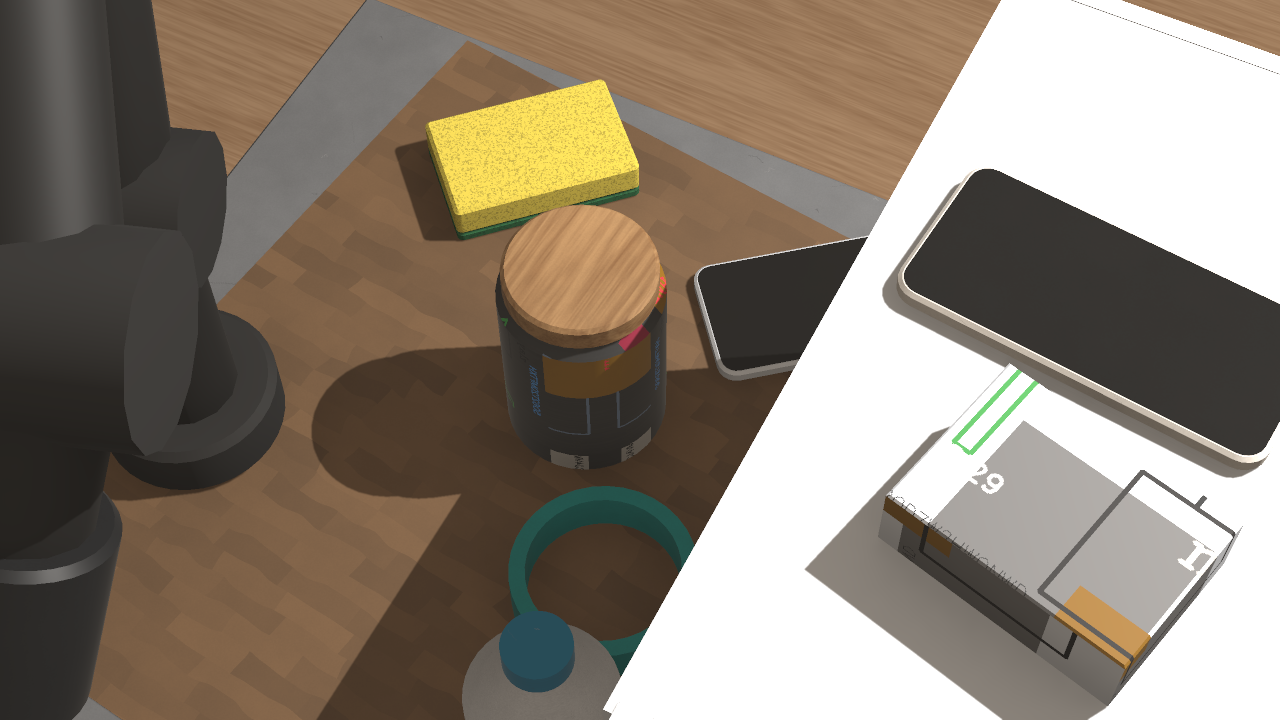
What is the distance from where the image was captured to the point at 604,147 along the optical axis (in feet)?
3.682

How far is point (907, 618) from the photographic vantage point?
2.226 ft

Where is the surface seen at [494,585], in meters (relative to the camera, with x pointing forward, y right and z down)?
(1.006, -0.072, 0.111)

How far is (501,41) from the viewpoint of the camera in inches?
89.50

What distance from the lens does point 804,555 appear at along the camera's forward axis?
0.692 metres

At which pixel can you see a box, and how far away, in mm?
[1058,532], 662 mm

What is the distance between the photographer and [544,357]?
3.128ft

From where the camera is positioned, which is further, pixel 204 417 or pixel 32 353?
pixel 204 417

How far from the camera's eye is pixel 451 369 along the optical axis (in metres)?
1.075

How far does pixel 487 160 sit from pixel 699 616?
1.610ft

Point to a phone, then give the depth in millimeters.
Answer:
(1104, 314), 735 millimeters

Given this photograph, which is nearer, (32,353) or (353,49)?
(32,353)

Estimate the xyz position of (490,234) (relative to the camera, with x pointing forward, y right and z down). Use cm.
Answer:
(112.3, -8.2, -6.9)

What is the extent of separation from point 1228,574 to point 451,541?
1.454 ft

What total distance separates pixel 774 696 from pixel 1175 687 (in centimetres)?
13.1

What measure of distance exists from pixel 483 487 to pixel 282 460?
105mm

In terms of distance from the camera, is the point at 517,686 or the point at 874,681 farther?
the point at 517,686

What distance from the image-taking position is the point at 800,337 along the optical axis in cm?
107.4

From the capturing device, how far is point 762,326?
107.8 cm
